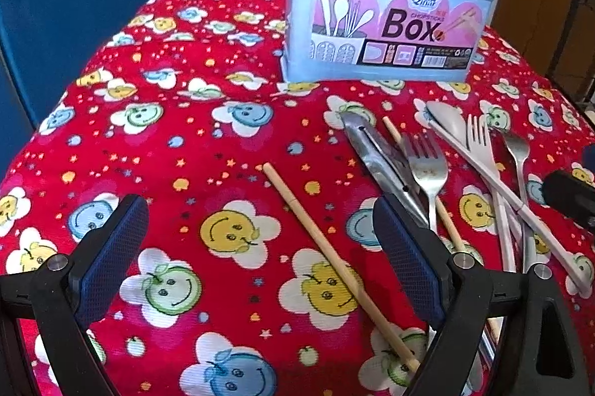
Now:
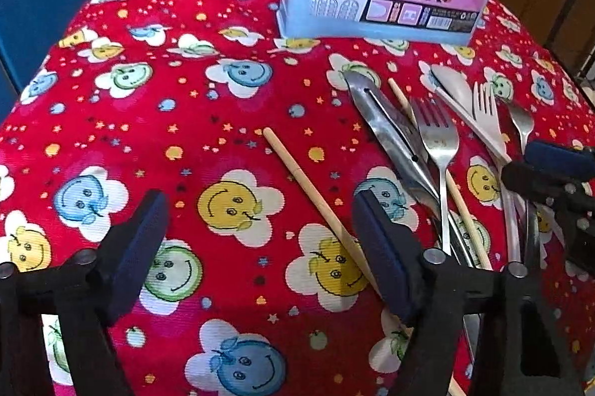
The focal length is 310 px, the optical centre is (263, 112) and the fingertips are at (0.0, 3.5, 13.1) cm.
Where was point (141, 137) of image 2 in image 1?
[150, 169]
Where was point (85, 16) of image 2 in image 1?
[101, 58]
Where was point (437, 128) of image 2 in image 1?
[426, 160]
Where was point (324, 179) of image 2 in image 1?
[319, 210]
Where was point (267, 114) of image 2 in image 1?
[267, 151]
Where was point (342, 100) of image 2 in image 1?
[338, 138]
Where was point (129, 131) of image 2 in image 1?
[140, 164]
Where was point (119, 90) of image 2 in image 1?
[132, 127]
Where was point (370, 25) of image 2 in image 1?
[366, 67]
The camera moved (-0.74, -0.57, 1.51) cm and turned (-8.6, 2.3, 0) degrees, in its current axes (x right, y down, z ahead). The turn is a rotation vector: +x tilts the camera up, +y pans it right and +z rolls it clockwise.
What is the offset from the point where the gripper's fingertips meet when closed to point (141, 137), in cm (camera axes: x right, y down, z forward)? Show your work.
Same point in image 1: (150, 169)
Lens distortion: too large to triangulate
Estimated depth ≈ 15.8 cm
Right of the camera ≈ -6.6 cm
Down from the camera ≈ 1.4 cm
Offset = (right, down, depth) - fingertips = (-6.6, 1.4, 15.8) - (0.0, 3.5, 13.1) = (-6.6, -2.1, 2.7) cm
Would closing now pinch that exact spot? no
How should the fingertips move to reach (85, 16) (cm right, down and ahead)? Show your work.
Same point in image 1: (101, 58)
Lens distortion: too large to triangulate
Estimated depth ≈ 26.8 cm
Right of the camera ≈ -18.2 cm
Down from the camera ≈ -9.8 cm
Offset = (right, down, depth) - fingertips = (-18.2, -9.8, 26.8) - (0.0, 3.5, 13.1) = (-18.2, -13.3, 13.7) cm
Would closing now pinch that exact spot? no
